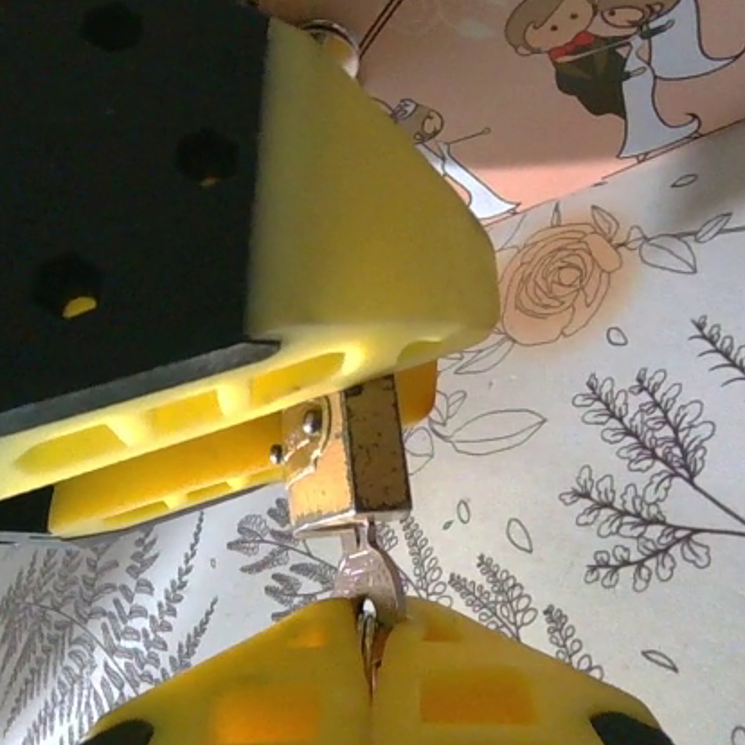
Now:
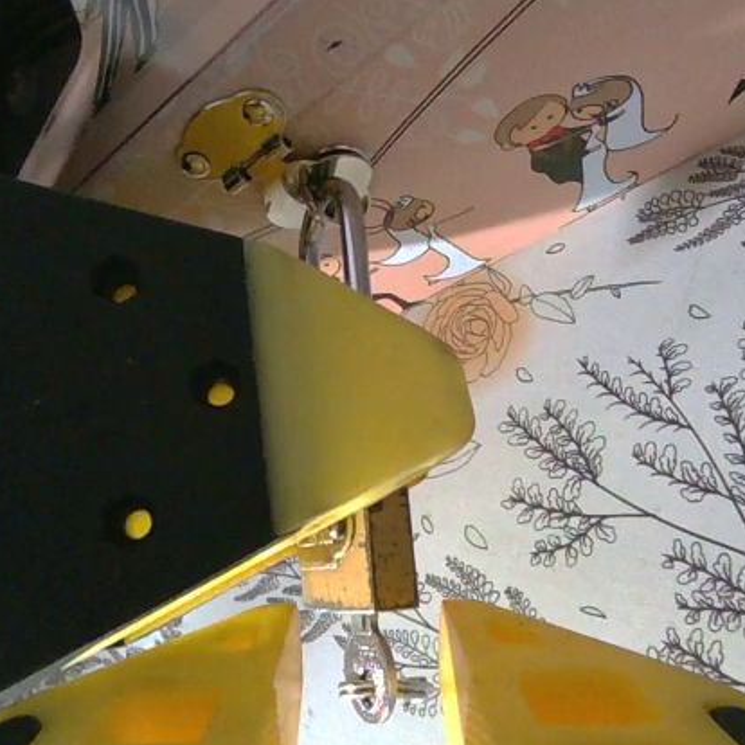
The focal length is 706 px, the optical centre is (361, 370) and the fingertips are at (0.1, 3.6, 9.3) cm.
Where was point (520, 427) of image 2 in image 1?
[601, 401]
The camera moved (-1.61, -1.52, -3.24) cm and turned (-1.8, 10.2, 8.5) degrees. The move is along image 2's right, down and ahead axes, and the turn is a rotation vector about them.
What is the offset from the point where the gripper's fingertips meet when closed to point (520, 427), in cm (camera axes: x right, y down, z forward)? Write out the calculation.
Match in image 1: (601, 401)
Lens distortion: small
With the camera's turn undone = (601, 401) rotated by (1.8, -10.2, -8.5) degrees = (468, 353)
Parallax in y = 353 - 427 = -74 px
Pixels from centre = 353 - 370 = -17 px
Depth = (focal length * move down - pixels from centre * move ahead) / parallax = (706 * (-1.52) - (-17) * (-3.24)) / (-74) = (-1073.12 - 55.08) / (-74) = -1128.2 / (-74) = 15.2 cm
Right of the camera = (x - centre x) * depth / focal length = (520 - 361) * 15.2 / 706 = 3.4 cm
Down from the camera = (y - centre y) * depth / focal length = (427 - 370) * 15.2 / 706 = 1.2 cm
Offset = (right, down, depth) - fingertips = (3.4, 1.2, 15.2) - (0.1, 3.6, 9.3) = (3.3, -2.4, 5.9) cm
Between the fingers? no
